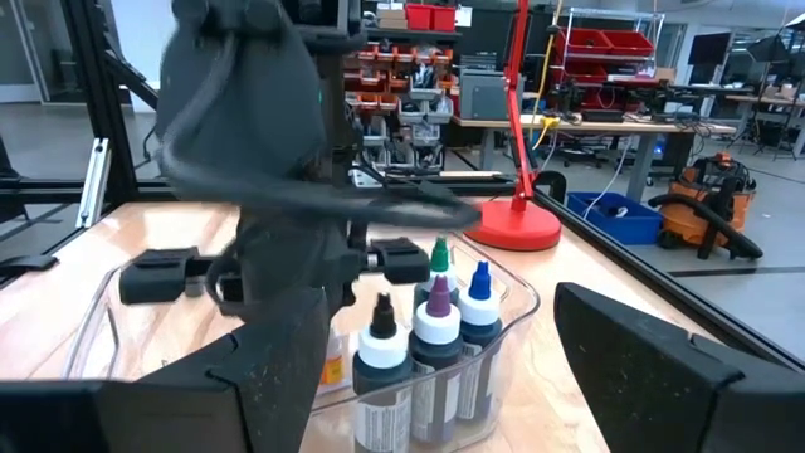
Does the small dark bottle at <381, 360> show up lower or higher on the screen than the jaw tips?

lower

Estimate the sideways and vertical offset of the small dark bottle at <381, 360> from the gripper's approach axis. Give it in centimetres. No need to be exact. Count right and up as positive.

[-2, -9]

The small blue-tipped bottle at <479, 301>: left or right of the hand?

right

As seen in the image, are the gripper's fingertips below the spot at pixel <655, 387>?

no

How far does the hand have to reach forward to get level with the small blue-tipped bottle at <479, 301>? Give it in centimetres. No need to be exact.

14

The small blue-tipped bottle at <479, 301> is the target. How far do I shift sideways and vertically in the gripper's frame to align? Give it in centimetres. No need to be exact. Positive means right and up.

[4, -8]

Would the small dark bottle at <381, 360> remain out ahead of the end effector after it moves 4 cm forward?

yes

